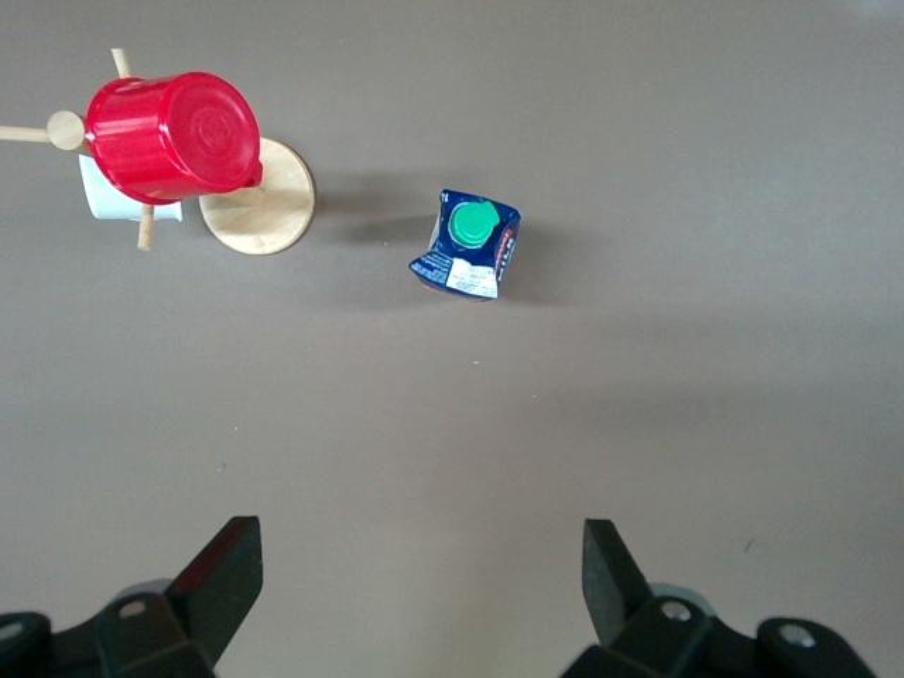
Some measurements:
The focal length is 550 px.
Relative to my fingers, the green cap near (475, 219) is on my right.
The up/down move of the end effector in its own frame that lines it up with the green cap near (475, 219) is 0.133 meters up.
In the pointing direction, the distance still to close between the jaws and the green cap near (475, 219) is 0.249 meters.
